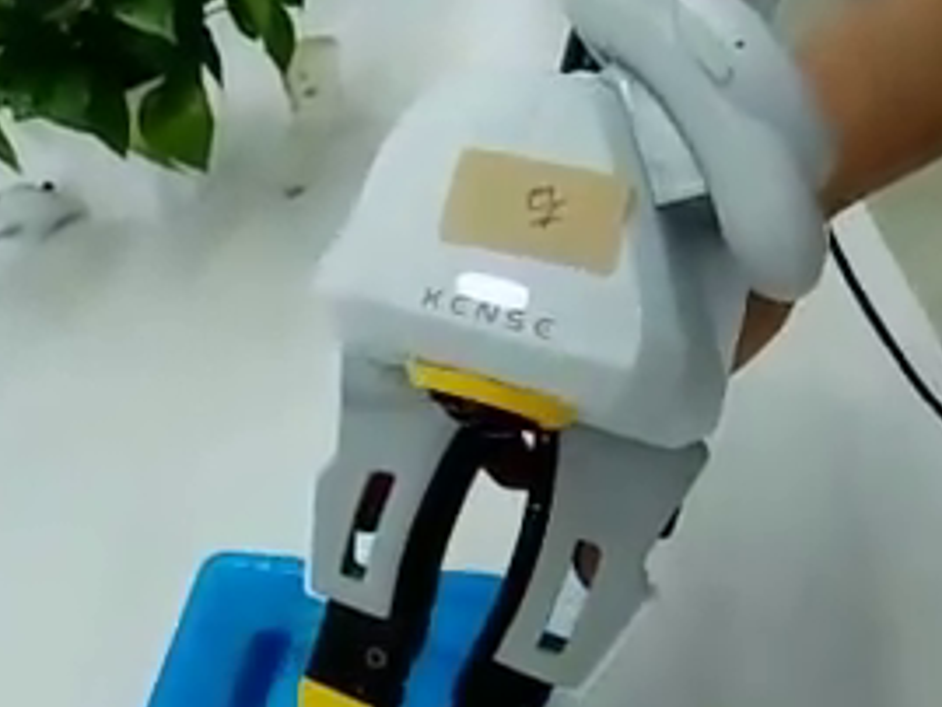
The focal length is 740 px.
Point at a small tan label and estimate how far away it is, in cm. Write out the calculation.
Position in the image: (530, 208)
Edges: (450, 191), (622, 227)
Span in the image = sqrt((622 - 450)^2 + (227 - 191)^2) = 176 px
True span ≈ 2.5 cm
Distance = focal length * true span / span in the image = 740 * 2.5 / 176 = 10.5 cm
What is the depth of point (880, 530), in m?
0.288
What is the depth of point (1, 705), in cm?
29.8
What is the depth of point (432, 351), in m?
0.106
